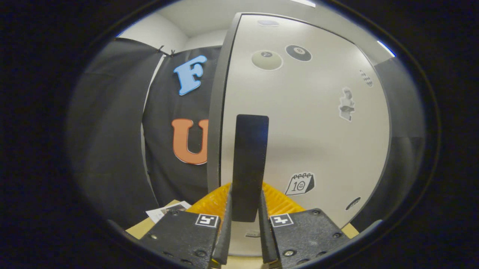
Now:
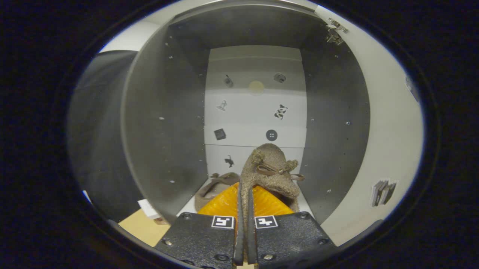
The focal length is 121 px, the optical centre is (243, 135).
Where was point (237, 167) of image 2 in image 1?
hidden
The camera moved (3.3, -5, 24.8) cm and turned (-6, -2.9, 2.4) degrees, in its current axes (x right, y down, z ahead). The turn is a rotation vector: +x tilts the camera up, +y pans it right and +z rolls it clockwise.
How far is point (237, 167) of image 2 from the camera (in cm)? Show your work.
Same point in image 1: hidden, so can't triangulate
Depth by eye ≈ 39.7 cm
